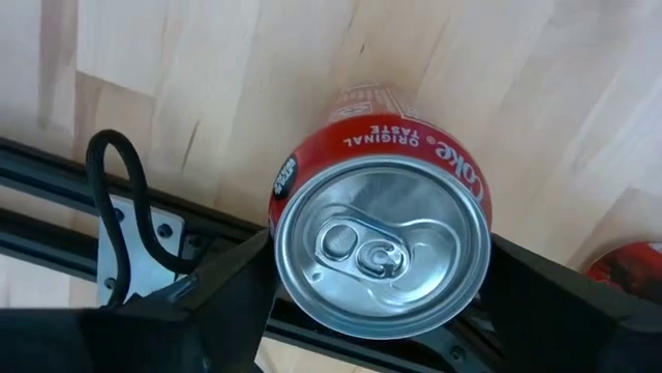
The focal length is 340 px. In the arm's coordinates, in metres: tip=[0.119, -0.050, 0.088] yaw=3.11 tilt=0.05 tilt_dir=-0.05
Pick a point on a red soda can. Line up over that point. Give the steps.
Red soda can: pixel (378, 258)
Going straight down, the gripper lands at: (364, 248)
Gap right in the picture ≈ 0.003 m
Gap up in the picture ≈ 0.009 m (measured parallel to the ground, though from here the point appears below the landing spot)
Picture right, in the arm's axes = (cos(yaw), sin(yaw)) = (cos(3.11), sin(3.11)) = (-1.000, 0.032)
Picture up, in the arm's axes = (-sin(yaw), cos(yaw)) = (-0.032, -1.000)
Move = gap right * picture right + gap up * picture up = 0.003 * (-1.000, 0.032) + 0.009 * (-0.032, -1.000) = (-0.003, -0.009) m
New position = tip + move = (0.119, -0.050) + (-0.003, -0.009) = (0.116, -0.059) m
Distance to move = sqrt((-0.003)^2 + (-0.009)^2) = 0.009 m
Lined up before the move (within 0.02 m)? 0.009 < 0.02, so yes
